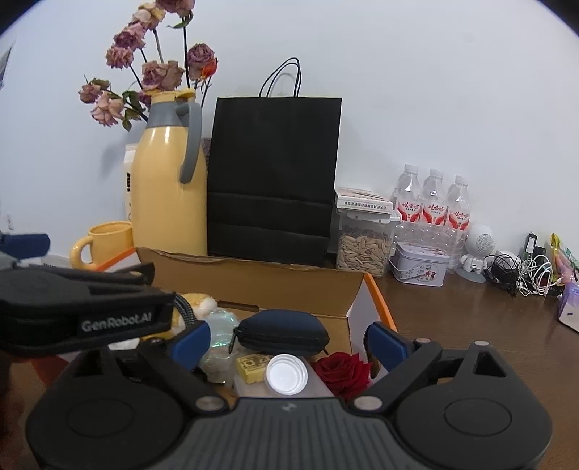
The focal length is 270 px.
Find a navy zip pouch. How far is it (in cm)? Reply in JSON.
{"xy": [270, 332], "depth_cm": 18.8}
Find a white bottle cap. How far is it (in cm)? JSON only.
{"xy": [286, 372], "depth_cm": 17.2}
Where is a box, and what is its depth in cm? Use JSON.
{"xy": [415, 265], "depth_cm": 46.8}
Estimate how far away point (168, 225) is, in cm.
39.5
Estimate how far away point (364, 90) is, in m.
0.49
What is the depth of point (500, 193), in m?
0.50
